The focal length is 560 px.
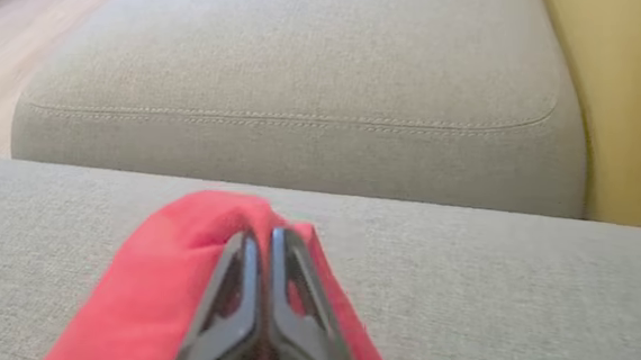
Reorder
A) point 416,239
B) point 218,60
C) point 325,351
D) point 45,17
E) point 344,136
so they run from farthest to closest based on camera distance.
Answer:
point 45,17 > point 218,60 > point 344,136 > point 416,239 > point 325,351

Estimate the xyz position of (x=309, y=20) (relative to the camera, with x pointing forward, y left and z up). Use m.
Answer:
(0.581, 0.013, 0.164)

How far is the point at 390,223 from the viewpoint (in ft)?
1.047

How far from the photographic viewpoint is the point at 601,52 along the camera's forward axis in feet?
1.687

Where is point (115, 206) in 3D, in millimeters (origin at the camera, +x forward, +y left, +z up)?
(330, 127, -16)

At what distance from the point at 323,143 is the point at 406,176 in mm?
77

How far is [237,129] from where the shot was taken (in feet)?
1.640

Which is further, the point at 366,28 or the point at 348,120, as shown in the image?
the point at 366,28

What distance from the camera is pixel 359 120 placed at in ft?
1.602

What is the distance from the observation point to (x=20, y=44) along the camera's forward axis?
152.9cm

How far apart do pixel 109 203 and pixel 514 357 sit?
241mm

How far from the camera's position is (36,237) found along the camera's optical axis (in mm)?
304

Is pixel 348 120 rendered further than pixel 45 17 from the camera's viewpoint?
No

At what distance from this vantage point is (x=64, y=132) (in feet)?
1.731

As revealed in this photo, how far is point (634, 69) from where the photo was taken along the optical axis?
450 mm

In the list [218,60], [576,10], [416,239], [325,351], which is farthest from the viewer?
[576,10]

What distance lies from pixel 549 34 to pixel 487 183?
0.212 m

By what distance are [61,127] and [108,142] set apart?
2.17 inches

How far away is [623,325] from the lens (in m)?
0.253

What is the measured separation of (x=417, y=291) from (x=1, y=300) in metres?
0.207

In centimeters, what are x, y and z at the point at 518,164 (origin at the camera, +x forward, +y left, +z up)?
(48.6, -16.5, 1.2)

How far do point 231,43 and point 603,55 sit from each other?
337 millimetres
